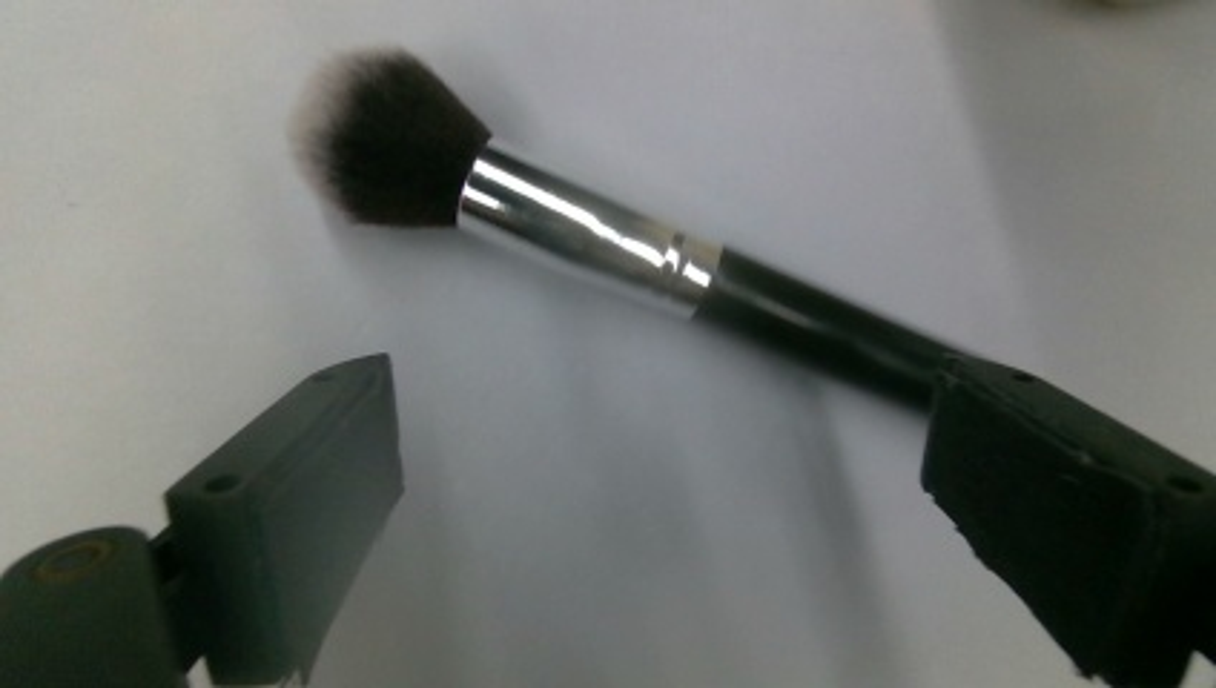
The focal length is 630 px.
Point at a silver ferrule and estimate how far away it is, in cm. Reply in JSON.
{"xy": [526, 207], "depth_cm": 12.0}
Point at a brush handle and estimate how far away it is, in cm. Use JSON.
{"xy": [758, 302], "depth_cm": 12.4}
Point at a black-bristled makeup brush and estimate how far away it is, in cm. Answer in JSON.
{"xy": [402, 156], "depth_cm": 11.4}
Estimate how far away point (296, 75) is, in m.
0.138
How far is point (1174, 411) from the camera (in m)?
0.140
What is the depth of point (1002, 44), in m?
0.136
